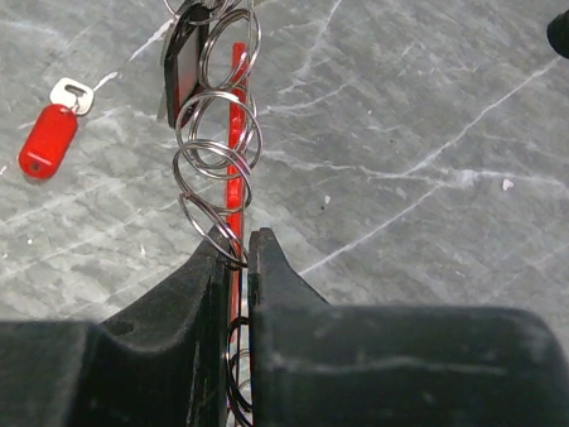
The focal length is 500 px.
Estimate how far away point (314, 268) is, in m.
0.32
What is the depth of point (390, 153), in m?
0.35
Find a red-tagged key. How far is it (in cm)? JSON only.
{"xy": [46, 147], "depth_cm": 29.3}
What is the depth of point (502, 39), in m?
0.41
